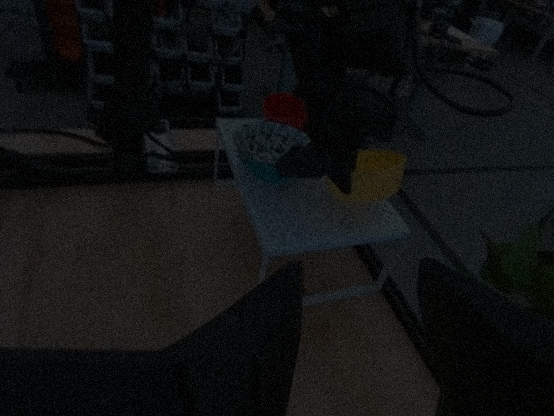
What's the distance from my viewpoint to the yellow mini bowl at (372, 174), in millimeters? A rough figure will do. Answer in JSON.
{"value_mm": 484}
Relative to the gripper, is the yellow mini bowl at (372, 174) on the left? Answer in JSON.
{"value": false}
